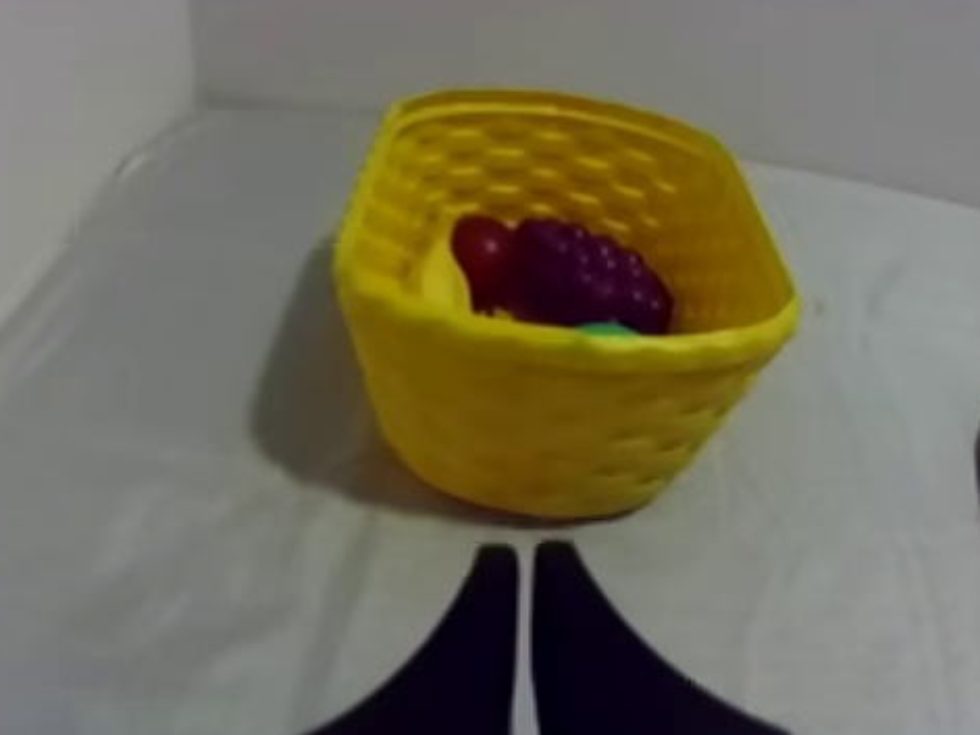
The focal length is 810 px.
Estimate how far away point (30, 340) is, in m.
0.452
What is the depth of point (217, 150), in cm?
65.2
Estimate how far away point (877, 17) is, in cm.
59.8
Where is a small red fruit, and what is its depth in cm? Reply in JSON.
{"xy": [481, 250], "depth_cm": 45.2}
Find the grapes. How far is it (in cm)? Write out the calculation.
Location: (589, 273)
Edge pixels: (458, 263), (663, 282)
Apparent span = sqrt((663 - 458)^2 + (282 - 263)^2) = 206 px
Real span: about 11.5 cm
Distance = focal length * real span / apparent span = 810 * 11.5 / 206 = 45.2 cm
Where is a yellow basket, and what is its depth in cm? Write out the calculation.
Location: (558, 419)
Edge pixels: (335, 255), (775, 357)
Apparent span = sqrt((775 - 335)^2 + (357 - 255)^2) = 452 px
Real span: about 17.6 cm
Distance = focal length * real span / apparent span = 810 * 17.6 / 452 = 31.5 cm
